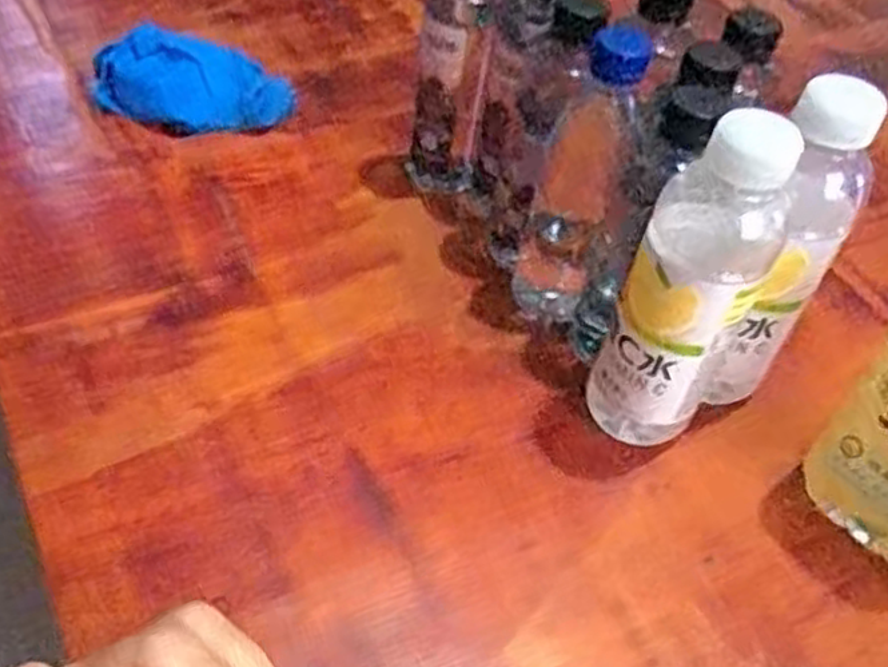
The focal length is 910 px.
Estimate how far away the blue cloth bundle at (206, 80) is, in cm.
74.3
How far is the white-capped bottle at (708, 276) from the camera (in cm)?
49.0
